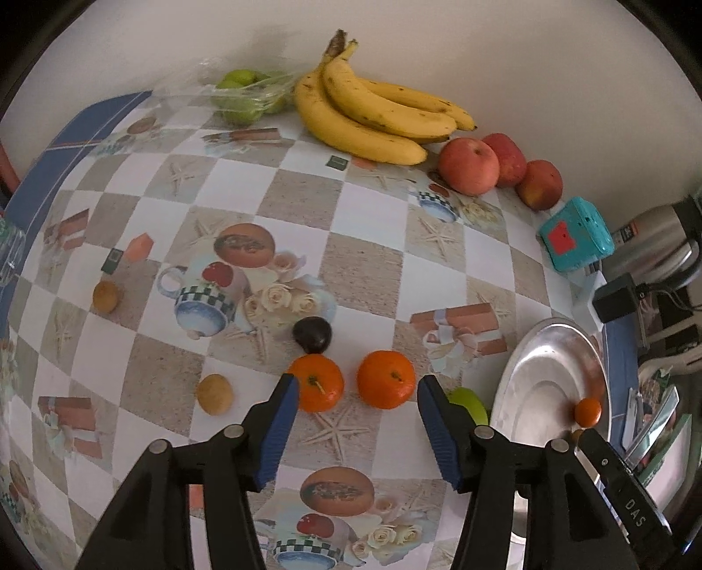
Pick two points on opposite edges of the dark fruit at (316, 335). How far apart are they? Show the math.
Actual size ≈ 2.7 cm
Opposite edges: (292, 335), (332, 335)
Size in the image = 332 - 292 = 40 px
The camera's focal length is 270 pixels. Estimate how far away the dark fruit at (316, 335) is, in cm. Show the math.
Distance from the camera = focal length × actual size / size in the image = 270 × 2.7 / 40 = 18.2 cm
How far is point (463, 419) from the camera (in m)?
0.083
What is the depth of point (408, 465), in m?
0.177
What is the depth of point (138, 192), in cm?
18.9
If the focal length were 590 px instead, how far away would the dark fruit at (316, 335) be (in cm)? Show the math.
Distance from the camera = focal length × actual size / size in the image = 590 × 2.7 / 40 = 39.8 cm
